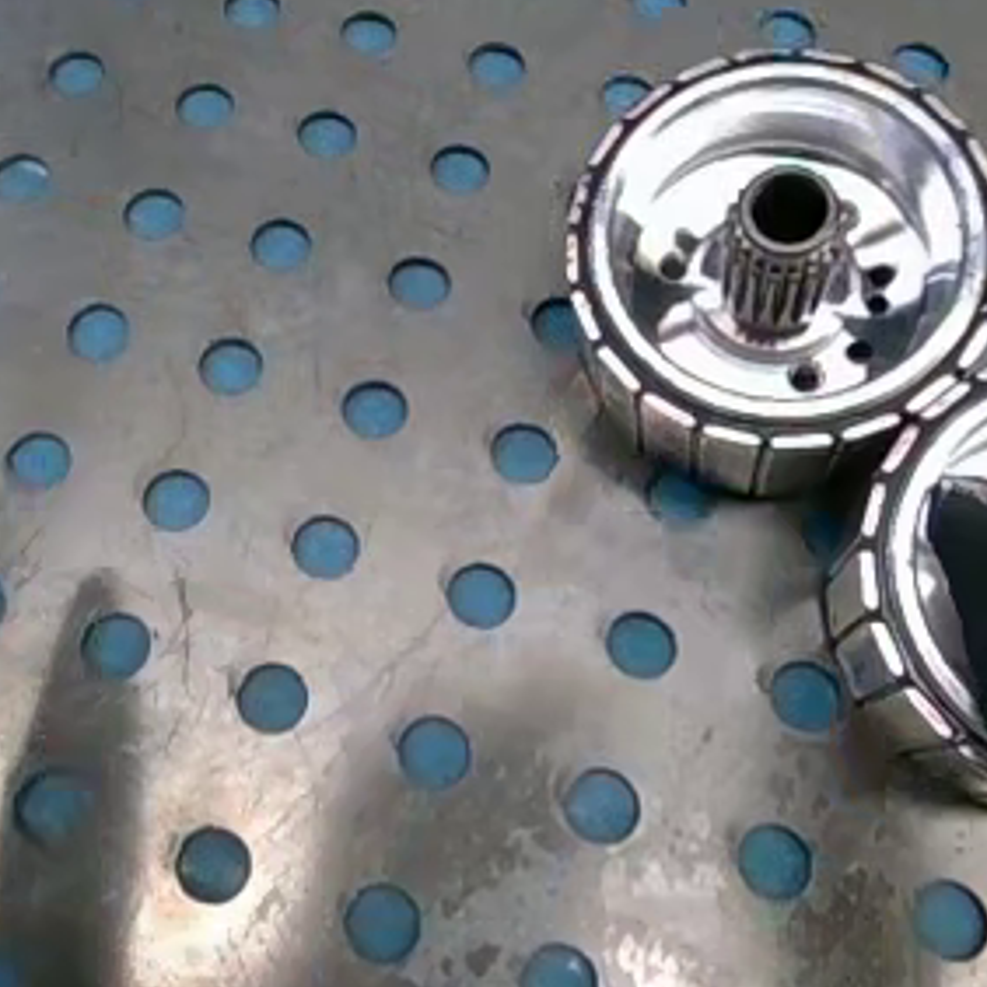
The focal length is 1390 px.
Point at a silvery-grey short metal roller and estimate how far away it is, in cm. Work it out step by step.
Position in the image: (789, 225)
Edge pixels: (610, 414), (944, 105)
Apparent span = √((944 − 610)² + (414 − 105)²) = 455 px
Actual span ≈ 4.4 cm
Distance = focal length × actual span / apparent span = 1390 × 4.4 / 455 = 13.4 cm
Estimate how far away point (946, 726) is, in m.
0.12
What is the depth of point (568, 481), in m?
0.14
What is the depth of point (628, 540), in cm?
13.1
